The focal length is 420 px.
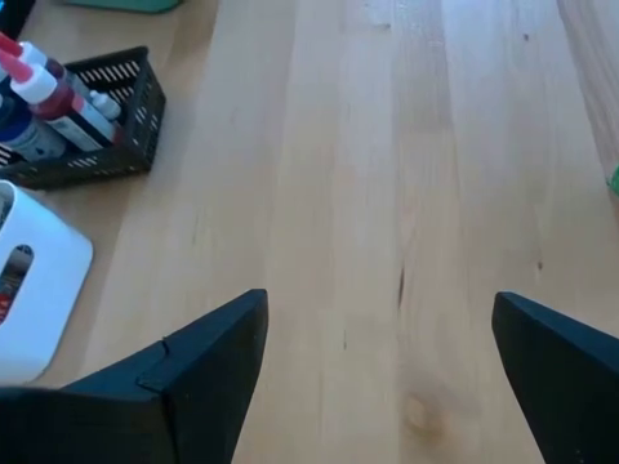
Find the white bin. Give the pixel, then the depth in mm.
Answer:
(1, 290), 296 mm

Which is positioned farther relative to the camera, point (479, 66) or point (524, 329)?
point (479, 66)

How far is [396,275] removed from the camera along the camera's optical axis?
27.9 centimetres

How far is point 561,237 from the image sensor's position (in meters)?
0.257

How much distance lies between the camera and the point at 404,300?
0.270 metres

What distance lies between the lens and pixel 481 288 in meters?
0.259

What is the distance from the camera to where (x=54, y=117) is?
35.2cm

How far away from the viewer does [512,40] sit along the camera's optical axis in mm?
335

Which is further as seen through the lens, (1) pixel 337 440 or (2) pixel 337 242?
(2) pixel 337 242

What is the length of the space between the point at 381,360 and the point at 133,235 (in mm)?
233

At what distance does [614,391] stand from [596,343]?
0.011m

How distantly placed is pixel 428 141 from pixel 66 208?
331mm

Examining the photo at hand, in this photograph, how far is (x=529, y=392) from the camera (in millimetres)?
85

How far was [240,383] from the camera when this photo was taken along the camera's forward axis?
0.088 metres

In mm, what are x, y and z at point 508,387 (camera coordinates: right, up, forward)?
(115, -90, 231)

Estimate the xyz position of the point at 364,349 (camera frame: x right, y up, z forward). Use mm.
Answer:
(35, -75, 265)

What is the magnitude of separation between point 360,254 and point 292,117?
14.7cm

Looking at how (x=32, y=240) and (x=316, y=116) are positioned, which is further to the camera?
(x=316, y=116)
